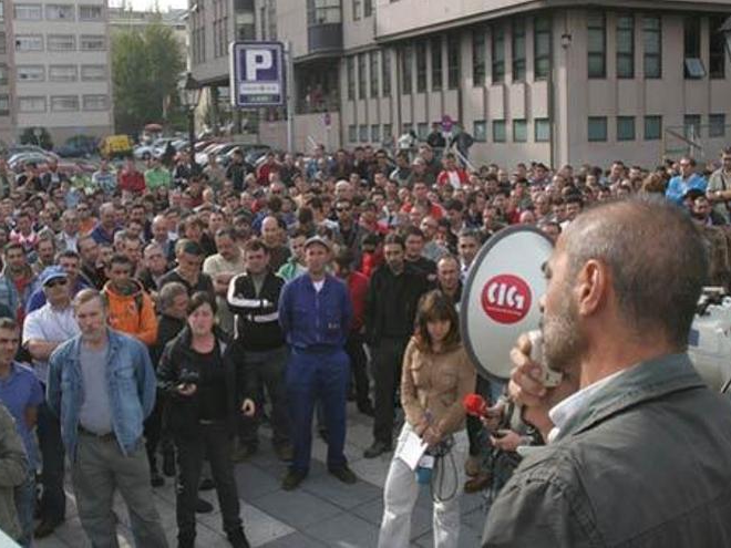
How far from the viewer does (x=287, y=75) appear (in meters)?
21.0

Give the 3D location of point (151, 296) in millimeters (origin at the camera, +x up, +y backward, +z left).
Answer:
(-200, -8255, 1940)

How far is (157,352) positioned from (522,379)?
5541 millimetres

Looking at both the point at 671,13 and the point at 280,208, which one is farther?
the point at 671,13

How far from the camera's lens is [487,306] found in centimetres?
290

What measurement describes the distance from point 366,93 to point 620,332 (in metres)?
38.3

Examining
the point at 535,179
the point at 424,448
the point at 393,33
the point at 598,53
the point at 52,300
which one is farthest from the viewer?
the point at 393,33

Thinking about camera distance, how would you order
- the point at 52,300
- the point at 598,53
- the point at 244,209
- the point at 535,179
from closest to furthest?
the point at 52,300, the point at 244,209, the point at 535,179, the point at 598,53

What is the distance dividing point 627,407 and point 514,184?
14.7 m

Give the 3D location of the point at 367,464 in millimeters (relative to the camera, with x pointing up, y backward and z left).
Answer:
(-1633, -7853, -14)

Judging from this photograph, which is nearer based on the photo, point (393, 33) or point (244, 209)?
point (244, 209)

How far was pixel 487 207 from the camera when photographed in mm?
12869

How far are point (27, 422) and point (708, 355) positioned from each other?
15.2ft

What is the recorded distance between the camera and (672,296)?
65.0 inches

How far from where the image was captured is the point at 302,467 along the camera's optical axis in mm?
7453

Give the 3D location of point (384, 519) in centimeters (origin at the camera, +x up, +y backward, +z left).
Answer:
(-155, -577, -12)

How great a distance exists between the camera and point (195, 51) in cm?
5831

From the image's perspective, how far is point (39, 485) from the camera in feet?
23.6

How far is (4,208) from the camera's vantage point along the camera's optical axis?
576 inches

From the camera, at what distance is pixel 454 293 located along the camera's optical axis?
24.9ft

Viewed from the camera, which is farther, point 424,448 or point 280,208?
point 280,208

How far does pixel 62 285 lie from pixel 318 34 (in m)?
34.6

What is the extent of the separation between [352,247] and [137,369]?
530 centimetres
